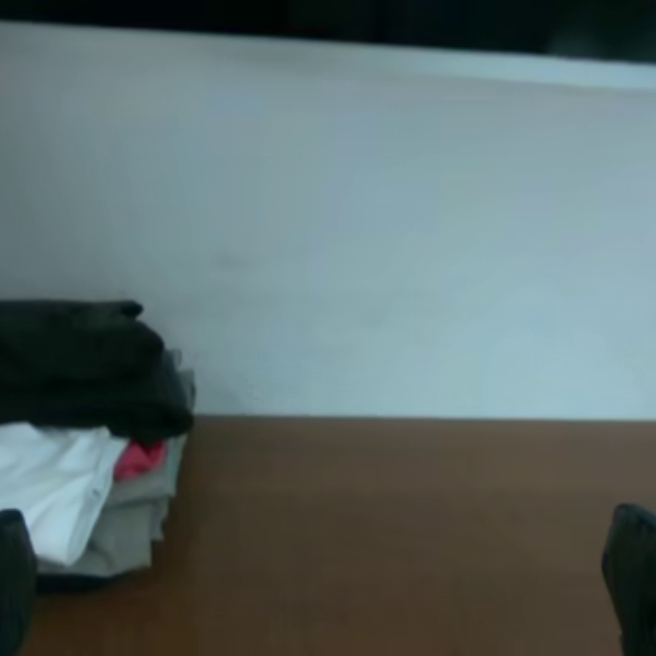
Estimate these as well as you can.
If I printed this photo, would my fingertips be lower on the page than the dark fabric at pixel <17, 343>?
Yes
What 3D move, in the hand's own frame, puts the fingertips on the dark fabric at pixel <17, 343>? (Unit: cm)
Left 22.7 cm; down 12.7 cm; forward 31.3 cm
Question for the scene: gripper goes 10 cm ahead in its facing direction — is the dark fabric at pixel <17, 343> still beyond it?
Yes
